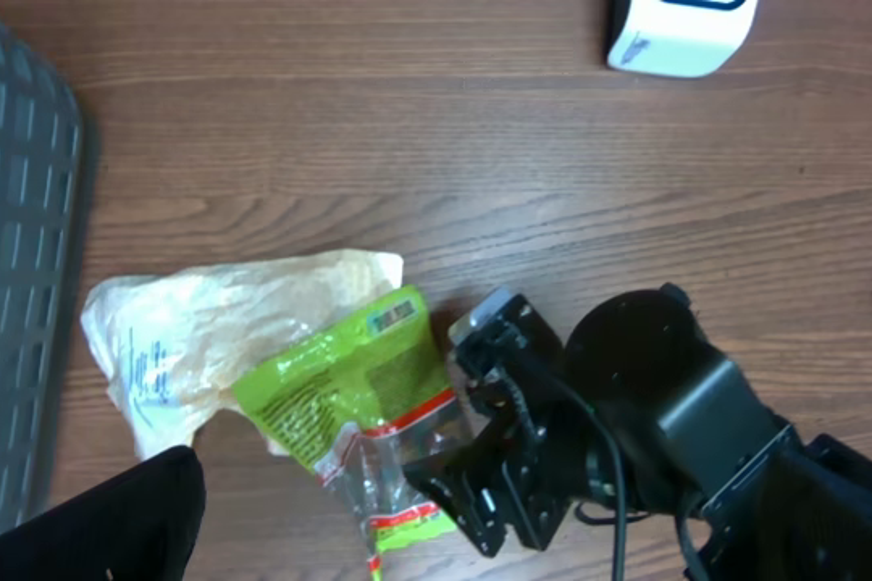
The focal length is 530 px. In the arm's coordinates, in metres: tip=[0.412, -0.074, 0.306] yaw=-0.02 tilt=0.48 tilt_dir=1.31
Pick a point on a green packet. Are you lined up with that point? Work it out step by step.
Green packet: at (349, 397)
Spot straight below the gripper: (420, 341)
Error right in the picture ≈ -0.048 m
Error up in the picture ≈ -0.037 m
Picture right, in the arm's axes = (cos(yaw), sin(yaw)) = (cos(-0.02), sin(-0.02)) = (1.000, -0.020)
Picture up, in the arm's axes = (-sin(yaw), cos(yaw)) = (0.020, 1.000)
Move = error right × picture right + error up × picture up = -0.048 × (1.000, -0.020) + (-0.037) × (0.020, 1.000) = (-0.049, -0.036) m
Goal = tip + move = (0.412, -0.074) + (-0.049, -0.036) = (0.363, -0.110) m
Distance to move = √((-0.049)² + (-0.036)²) = 0.061 m
Lined up (within 0.02 m)? 0.061 ≥ 0.02, so no
